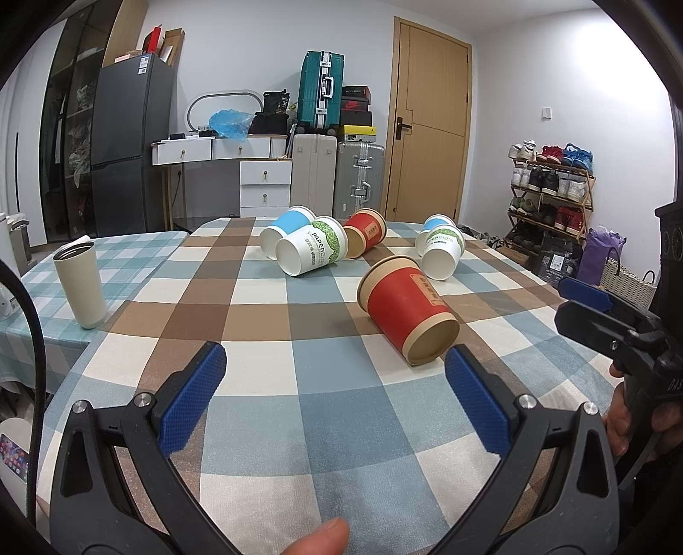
Prompt: Tell me how far into the scene the spot at pixel (480, 236) sits, measured from the camera.
Options: 13.3 feet | 7.4 feet
Response: 7.4 feet

Prompt: In this image, is the spot at pixel (270, 197) over 13 feet away from the camera?
Options: Yes | No
Response: No

Prompt: Depth to the spot at pixel (316, 181), please.
Options: 3.7 feet | 5.9 feet
Response: 5.9 feet

Prompt: distance the spot at pixel (294, 258) and the spot at pixel (482, 407)
Options: 1.0 feet | 2.3 feet
Response: 1.0 feet

